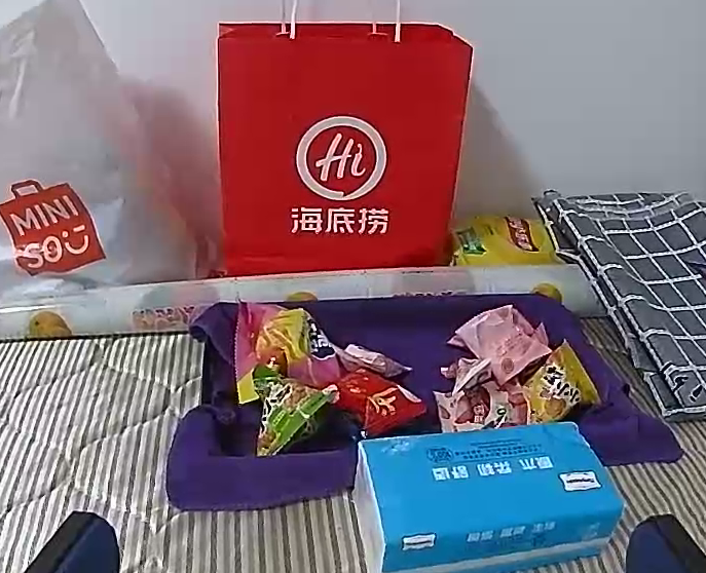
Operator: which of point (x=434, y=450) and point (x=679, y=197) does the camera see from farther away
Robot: Point (x=679, y=197)
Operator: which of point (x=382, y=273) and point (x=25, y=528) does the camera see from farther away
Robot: Point (x=382, y=273)
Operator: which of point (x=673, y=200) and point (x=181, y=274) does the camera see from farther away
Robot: Point (x=673, y=200)
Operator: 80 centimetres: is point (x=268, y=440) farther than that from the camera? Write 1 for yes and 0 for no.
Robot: 0
